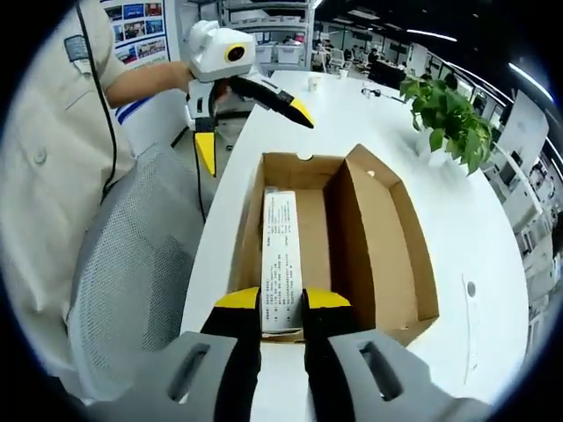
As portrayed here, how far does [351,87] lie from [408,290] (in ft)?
4.013

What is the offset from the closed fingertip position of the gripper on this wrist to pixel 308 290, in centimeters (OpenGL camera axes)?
(0.4, 0.5, 2.4)

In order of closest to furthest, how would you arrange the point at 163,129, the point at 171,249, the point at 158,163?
1. the point at 158,163
2. the point at 171,249
3. the point at 163,129

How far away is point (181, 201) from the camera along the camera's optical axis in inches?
12.89

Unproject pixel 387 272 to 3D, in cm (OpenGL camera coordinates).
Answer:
(14.0, -8.6, -20.9)

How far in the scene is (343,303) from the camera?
0.083 m

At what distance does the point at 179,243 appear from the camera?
0.313m

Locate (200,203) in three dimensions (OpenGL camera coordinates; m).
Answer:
(-0.179, 0.010, -0.376)

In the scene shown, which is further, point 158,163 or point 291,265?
point 158,163

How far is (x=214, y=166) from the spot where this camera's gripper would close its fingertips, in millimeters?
135

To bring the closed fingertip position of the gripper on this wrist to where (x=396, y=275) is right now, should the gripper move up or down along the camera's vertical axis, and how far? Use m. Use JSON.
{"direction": "down", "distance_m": 0.043}

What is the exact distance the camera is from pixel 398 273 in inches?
8.96

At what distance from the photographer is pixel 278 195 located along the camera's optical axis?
0.167 metres

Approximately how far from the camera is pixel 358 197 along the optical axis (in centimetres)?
26.2

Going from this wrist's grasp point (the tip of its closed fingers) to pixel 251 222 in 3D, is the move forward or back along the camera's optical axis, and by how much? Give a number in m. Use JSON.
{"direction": "forward", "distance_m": 0.123}

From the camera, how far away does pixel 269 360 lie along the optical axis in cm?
19.5

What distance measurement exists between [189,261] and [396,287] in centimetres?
36.3

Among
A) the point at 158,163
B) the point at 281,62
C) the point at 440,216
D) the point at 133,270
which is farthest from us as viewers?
the point at 281,62

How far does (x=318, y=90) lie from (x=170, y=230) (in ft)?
3.214

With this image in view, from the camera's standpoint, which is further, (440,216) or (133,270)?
(440,216)

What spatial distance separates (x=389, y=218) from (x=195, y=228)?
15.06 inches

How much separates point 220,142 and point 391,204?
182.1 cm

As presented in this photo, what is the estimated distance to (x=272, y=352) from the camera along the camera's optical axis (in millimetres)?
204

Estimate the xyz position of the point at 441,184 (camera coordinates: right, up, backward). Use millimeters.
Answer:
(505, 76, -427)

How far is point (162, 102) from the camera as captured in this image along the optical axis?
1.391 metres

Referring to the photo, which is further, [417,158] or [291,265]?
[417,158]

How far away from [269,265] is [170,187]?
0.273 meters
